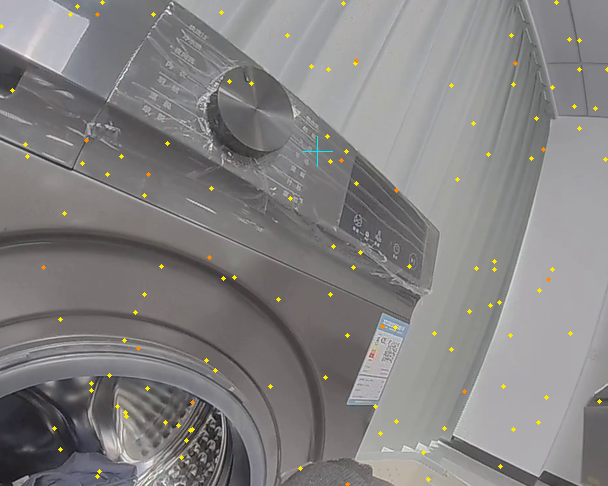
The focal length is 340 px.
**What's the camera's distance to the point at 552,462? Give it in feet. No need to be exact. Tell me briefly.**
Its depth is about 5 feet.

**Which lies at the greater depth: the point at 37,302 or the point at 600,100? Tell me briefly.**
That would be the point at 600,100.

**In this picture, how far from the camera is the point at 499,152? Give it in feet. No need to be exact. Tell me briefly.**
Depth: 6 feet.

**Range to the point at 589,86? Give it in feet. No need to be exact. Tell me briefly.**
About 7 feet.

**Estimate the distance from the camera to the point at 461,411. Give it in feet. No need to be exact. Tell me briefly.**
7 feet, roughly.

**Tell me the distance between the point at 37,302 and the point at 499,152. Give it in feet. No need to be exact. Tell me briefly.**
My estimate is 7 feet.

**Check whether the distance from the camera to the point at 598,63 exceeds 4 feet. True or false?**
True

